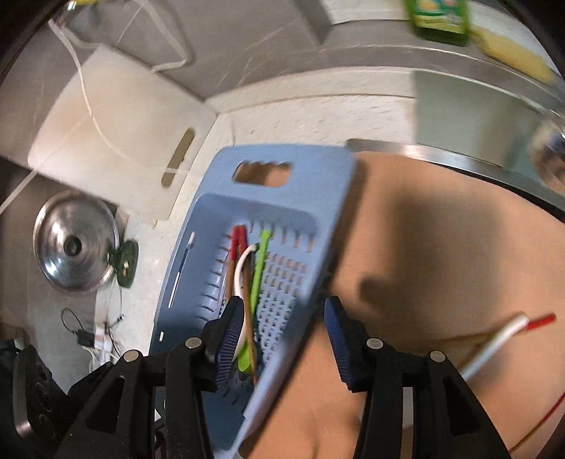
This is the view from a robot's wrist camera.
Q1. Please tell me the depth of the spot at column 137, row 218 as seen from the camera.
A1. It's roughly 52 centimeters from the lens.

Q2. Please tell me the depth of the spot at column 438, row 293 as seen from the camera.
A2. It's roughly 15 centimeters from the lens.

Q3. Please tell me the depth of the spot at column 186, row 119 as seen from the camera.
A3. It's roughly 38 centimeters from the lens.

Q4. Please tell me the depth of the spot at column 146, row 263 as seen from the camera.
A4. It's roughly 43 centimeters from the lens.

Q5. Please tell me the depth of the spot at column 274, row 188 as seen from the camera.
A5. It's roughly 19 centimeters from the lens.

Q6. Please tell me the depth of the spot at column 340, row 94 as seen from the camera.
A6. It's roughly 28 centimeters from the lens.

